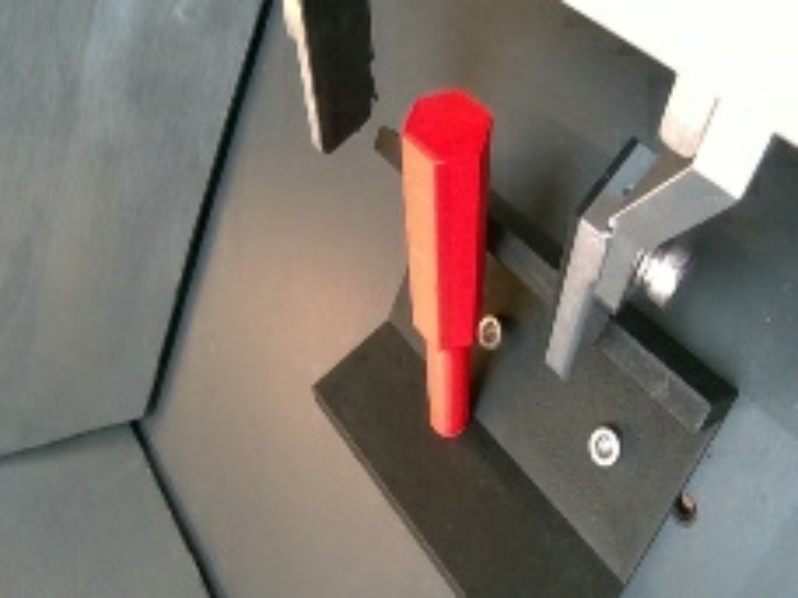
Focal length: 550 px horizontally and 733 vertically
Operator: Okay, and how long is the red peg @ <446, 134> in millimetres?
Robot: Roughly 98 mm
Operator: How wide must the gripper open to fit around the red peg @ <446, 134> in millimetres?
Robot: Roughly 19 mm
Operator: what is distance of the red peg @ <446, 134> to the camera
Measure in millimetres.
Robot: Roughly 129 mm
